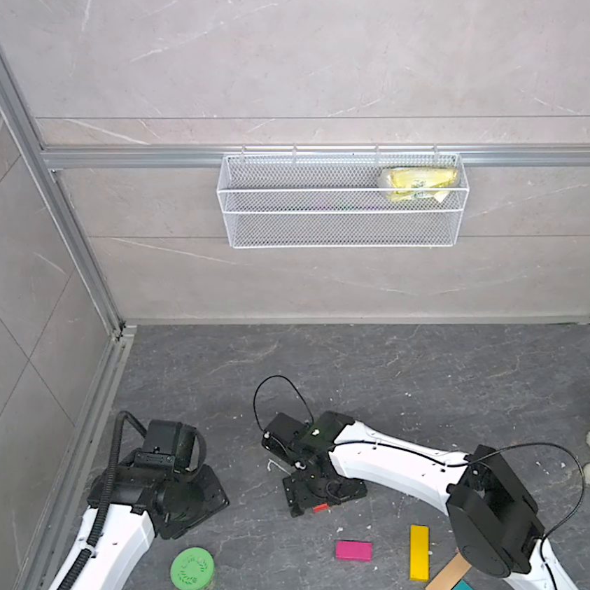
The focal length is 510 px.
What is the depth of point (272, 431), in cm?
76.7
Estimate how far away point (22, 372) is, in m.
0.919
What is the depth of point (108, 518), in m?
0.521
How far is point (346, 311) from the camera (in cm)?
125.4
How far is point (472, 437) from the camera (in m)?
1.032
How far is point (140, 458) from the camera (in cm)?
62.4
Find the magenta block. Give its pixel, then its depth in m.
(353, 551), 0.881 m
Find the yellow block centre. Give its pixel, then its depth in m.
(418, 557), 0.861 m
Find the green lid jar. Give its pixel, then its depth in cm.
(192, 570), 81.8 cm
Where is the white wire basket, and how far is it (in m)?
(380, 204), 0.908 m
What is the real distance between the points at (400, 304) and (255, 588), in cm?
71.2
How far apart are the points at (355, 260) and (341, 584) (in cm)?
66.5
